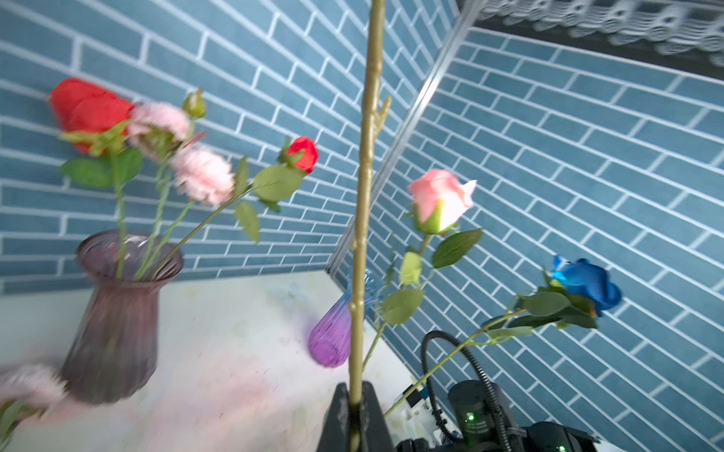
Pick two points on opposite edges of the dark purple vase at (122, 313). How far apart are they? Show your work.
Actual size ≈ 22.6 cm
Edge pixels: (110, 402), (133, 233)
Size in the image = sqrt((133 - 110)^2 + (402 - 233)^2) = 171 px
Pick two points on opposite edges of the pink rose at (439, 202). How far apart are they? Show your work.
Actual size ≈ 5.3 cm
Edge pixels: (413, 198), (470, 207)
Size in the image = sqrt((470 - 413)^2 + (207 - 198)^2) = 58 px
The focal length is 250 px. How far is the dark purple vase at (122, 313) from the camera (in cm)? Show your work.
Distance = focal length * actual size / size in the image = 250 * 22.6 / 171 = 33.0 cm
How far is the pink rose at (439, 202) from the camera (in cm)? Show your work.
Distance = focal length * actual size / size in the image = 250 * 5.3 / 58 = 22.8 cm
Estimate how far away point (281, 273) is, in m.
0.84
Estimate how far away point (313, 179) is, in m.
0.71
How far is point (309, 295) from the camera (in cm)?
79.8
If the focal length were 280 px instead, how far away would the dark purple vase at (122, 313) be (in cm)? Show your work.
Distance = focal length * actual size / size in the image = 280 * 22.6 / 171 = 37.0 cm
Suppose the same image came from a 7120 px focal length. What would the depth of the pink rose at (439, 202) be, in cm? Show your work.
Distance = focal length * actual size / size in the image = 7120 * 5.3 / 58 = 650.6 cm
